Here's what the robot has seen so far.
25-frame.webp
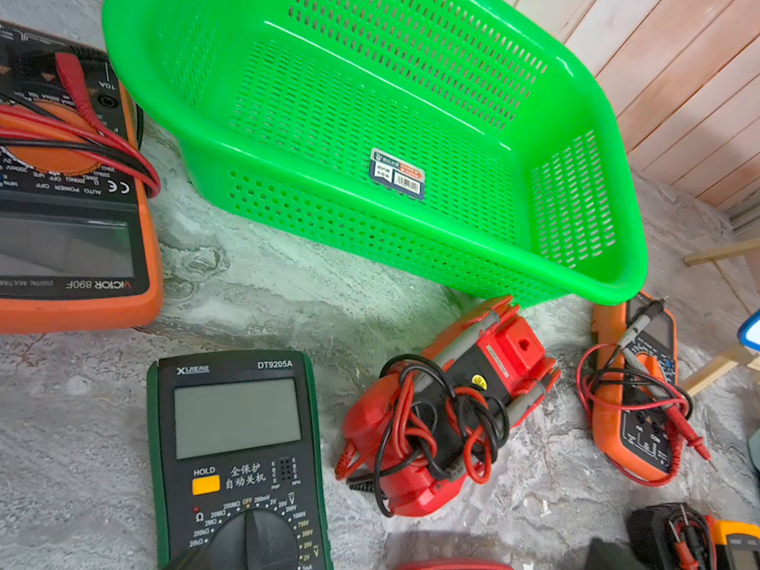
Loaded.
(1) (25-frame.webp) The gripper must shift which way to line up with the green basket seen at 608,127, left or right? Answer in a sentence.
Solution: To reach the green basket seen at 608,127, the hand has to go right.
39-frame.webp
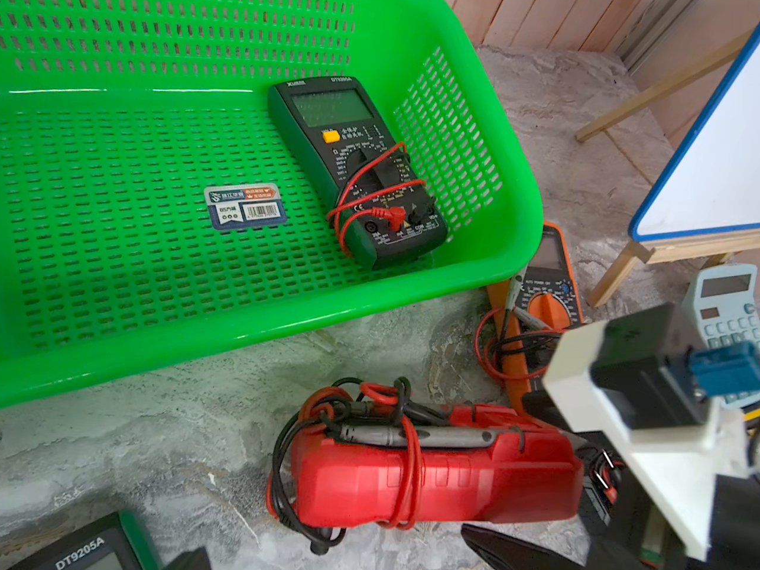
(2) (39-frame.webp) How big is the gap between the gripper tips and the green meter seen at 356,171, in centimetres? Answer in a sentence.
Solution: The distance from the fingertips to the green meter seen at 356,171 is 26.4 centimetres.
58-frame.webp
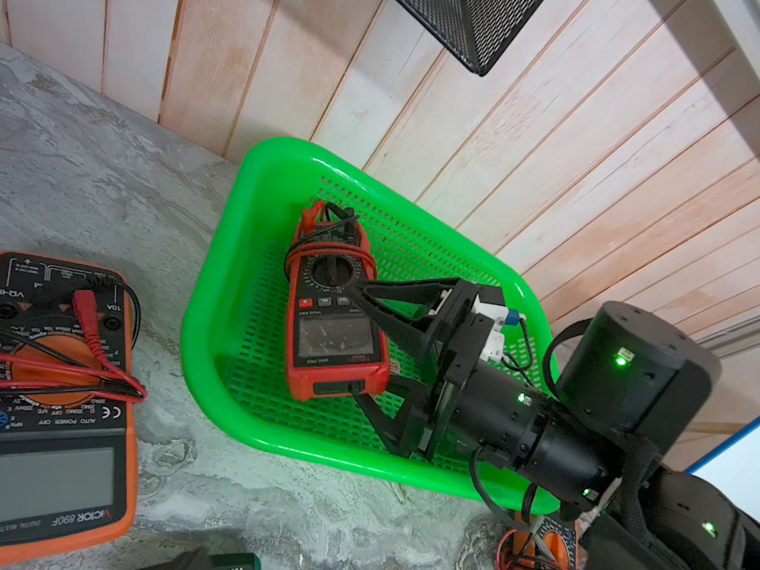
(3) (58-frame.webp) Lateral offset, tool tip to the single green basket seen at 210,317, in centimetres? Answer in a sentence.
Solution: With respect to the gripper tips, the lateral displacement of the single green basket seen at 210,317 is 12.0 centimetres to the left.
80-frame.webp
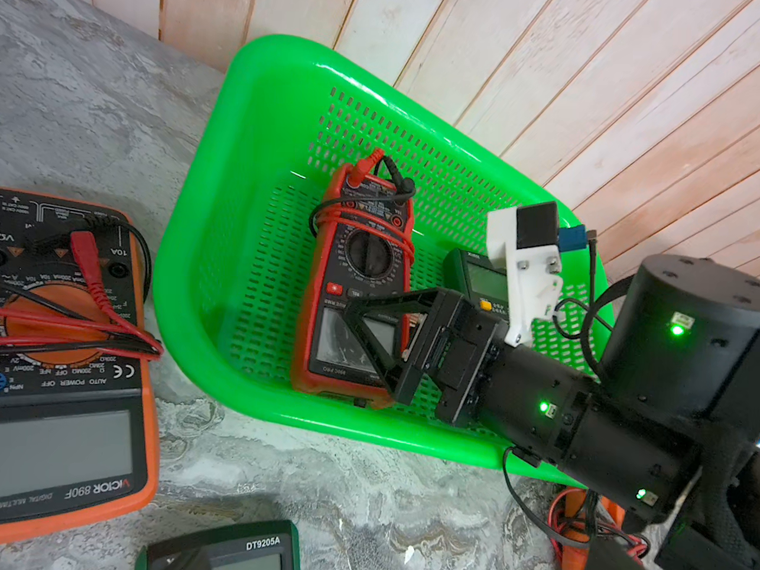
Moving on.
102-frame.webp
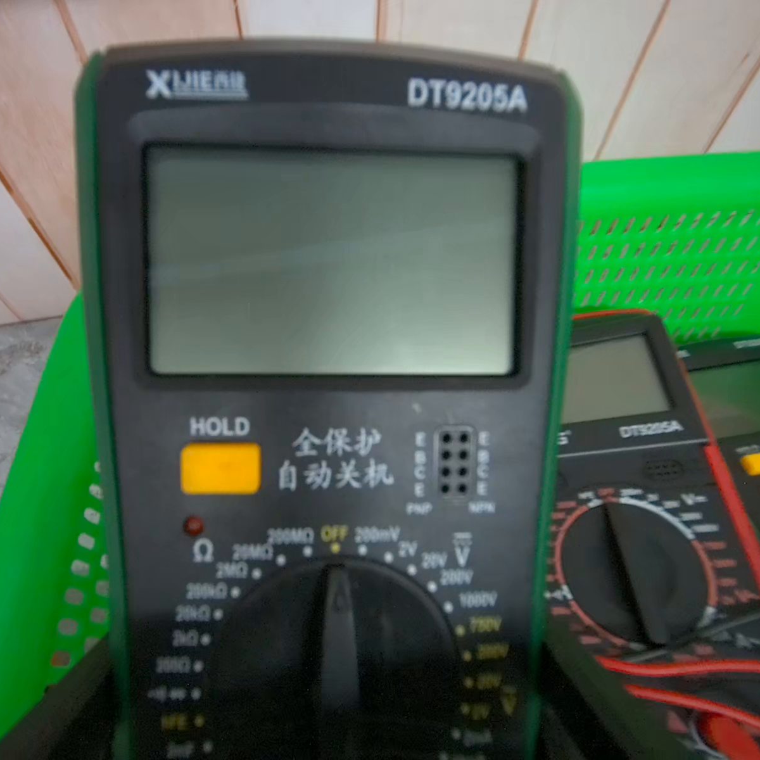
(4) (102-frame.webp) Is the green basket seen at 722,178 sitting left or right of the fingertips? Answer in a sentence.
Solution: Relative to the end effector, the green basket seen at 722,178 falls on the right.
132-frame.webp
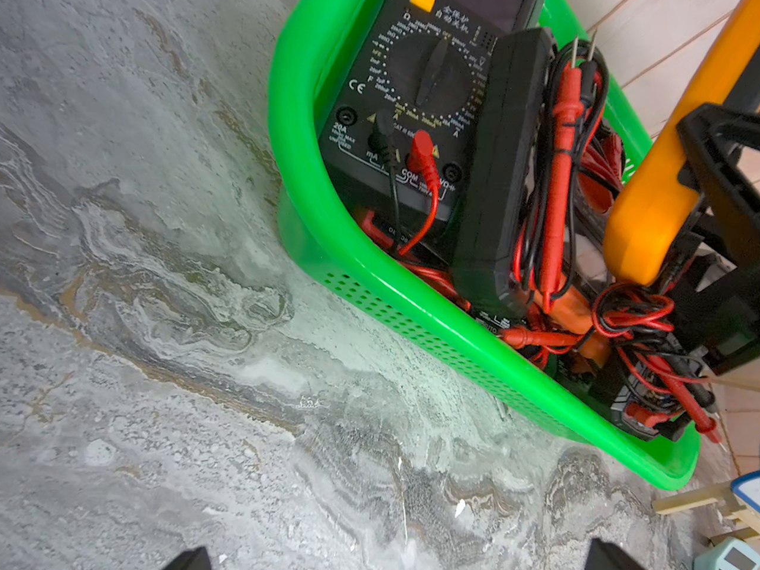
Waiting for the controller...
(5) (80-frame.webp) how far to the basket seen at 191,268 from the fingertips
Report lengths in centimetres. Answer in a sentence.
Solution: Distance from the claw tips to the basket seen at 191,268 is estimated at 17.0 centimetres.
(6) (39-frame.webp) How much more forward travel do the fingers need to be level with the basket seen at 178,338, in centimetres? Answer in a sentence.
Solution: Measured along the approach axis, the fingertips are short of the basket seen at 178,338 by 8.8 centimetres.
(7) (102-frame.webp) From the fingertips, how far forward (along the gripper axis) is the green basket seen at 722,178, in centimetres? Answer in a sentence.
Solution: The fingertips would draw even with the green basket seen at 722,178 after a forward move of 12.8 centimetres.
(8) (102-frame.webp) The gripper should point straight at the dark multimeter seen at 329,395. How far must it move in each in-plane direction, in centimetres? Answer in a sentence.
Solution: The alignment correction needed for the dark multimeter seen at 329,395 in the gripper's own frame is 0.1 centimetres to the left and 5.6 centimetres up.
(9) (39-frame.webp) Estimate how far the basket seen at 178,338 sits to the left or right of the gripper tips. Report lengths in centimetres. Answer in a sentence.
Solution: Compared with the fingertips, the basket seen at 178,338 sits off to the side by 9.3 centimetres to the left.
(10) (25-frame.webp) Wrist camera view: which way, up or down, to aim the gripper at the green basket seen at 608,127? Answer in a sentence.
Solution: In the wrist camera image, pointing straight at the green basket seen at 608,127 requires the gripper to move up.
